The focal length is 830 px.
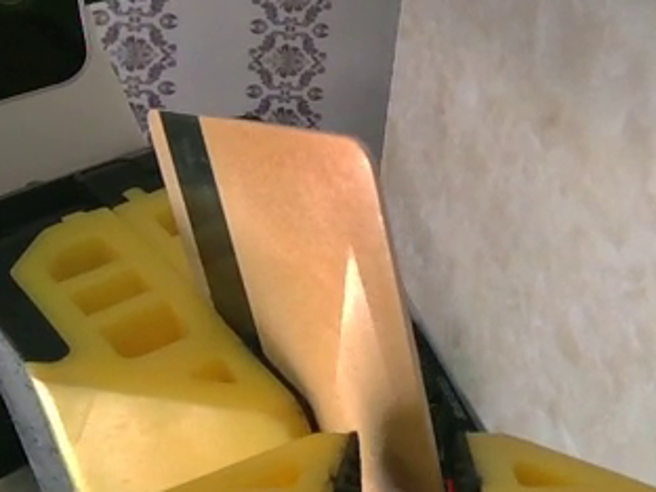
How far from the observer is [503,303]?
0.470 m

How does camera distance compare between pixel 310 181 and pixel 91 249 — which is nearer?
pixel 310 181

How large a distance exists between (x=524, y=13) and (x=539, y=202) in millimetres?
103

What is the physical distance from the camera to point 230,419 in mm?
109

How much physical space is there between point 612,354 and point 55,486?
28.0 centimetres

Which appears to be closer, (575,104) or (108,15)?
(575,104)

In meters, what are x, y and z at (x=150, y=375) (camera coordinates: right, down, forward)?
(-0.023, 0.017, 0.114)

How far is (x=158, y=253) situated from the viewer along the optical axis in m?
0.137

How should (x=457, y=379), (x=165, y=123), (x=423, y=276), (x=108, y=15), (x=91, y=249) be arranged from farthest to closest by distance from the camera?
(x=108, y=15), (x=423, y=276), (x=457, y=379), (x=91, y=249), (x=165, y=123)

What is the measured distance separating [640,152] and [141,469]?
0.274 meters

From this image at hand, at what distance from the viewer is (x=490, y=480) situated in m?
0.078

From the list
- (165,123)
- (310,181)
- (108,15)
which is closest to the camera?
(310,181)

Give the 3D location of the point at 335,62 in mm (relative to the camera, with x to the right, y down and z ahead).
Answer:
(7, -168, 747)

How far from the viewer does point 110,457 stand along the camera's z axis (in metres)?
0.114

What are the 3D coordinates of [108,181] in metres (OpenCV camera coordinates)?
(-0.041, -0.012, 0.160)

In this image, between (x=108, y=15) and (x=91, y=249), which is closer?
(x=91, y=249)

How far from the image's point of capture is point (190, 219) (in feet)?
0.385

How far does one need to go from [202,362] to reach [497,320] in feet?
1.251

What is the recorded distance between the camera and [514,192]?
17.70 inches

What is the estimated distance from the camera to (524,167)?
0.437 m

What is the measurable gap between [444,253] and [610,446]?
218mm

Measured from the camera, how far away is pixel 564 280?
398mm

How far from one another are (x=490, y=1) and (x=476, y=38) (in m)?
0.029
